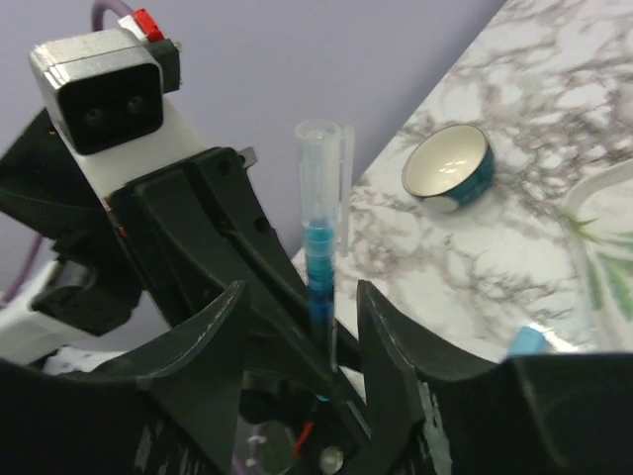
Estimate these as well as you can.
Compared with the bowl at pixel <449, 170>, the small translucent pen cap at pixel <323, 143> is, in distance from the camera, closer.
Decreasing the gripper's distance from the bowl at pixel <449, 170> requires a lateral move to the right.
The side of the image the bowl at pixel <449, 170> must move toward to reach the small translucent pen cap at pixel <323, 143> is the left.
